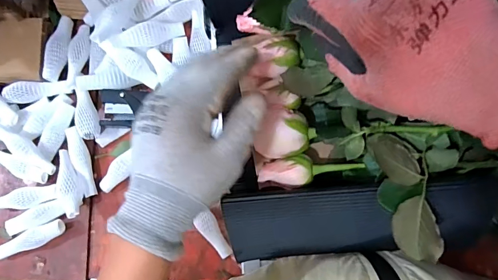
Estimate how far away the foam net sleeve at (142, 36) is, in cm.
46.4
